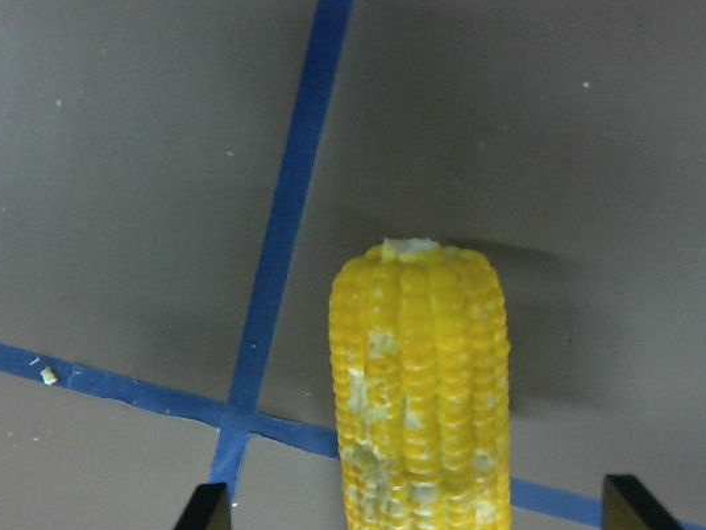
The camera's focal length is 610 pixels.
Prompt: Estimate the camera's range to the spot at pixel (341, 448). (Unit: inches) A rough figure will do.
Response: About 7 in from the camera.

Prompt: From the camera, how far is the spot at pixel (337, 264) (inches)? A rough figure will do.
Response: 8 in.

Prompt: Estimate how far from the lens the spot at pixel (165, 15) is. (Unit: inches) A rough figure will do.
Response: Close to 7 in.

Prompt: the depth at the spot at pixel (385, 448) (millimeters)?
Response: Its depth is about 158 mm.

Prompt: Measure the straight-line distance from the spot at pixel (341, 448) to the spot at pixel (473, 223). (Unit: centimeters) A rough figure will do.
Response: approx 8 cm

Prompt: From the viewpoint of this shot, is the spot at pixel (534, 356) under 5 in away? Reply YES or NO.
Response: NO

